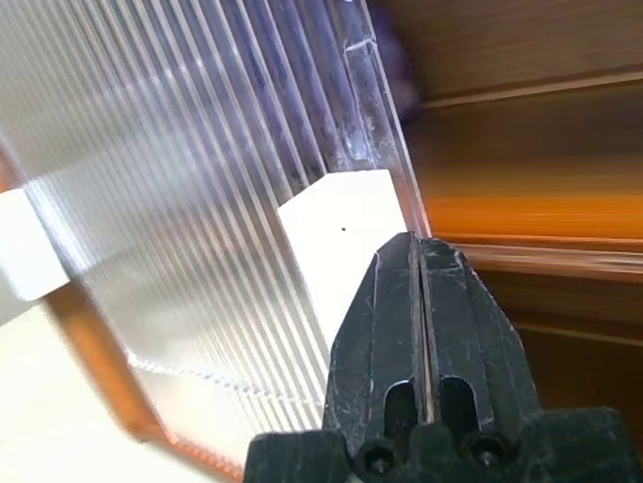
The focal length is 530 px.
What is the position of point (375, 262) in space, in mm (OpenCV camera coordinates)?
(10, 4, 101)

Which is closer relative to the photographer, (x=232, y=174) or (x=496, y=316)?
(x=496, y=316)

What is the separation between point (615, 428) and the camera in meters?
0.061

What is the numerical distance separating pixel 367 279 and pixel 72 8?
0.482ft

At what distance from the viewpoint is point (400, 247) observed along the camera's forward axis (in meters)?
0.103

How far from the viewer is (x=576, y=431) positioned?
62mm

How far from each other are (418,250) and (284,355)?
109 millimetres

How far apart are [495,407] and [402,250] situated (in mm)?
40

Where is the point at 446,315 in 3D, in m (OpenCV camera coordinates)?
(0.019, 0.011, 0.081)

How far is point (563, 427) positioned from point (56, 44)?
0.200 m

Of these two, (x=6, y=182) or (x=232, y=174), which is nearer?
(x=232, y=174)

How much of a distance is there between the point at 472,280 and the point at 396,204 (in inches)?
1.55

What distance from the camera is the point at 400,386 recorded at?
0.073m

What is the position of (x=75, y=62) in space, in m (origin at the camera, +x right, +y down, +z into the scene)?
(-0.087, -0.064, 0.188)

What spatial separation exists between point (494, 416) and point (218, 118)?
12.8 cm

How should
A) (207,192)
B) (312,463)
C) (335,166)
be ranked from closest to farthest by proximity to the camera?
1. (312,463)
2. (335,166)
3. (207,192)

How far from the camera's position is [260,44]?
0.464ft

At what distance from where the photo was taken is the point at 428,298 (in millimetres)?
86

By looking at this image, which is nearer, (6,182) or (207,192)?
(207,192)

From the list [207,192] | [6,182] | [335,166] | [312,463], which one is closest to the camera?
[312,463]

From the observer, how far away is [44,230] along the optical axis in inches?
10.27

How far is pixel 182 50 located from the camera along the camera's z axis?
6.37 inches

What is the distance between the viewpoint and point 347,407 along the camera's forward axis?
2.81 inches
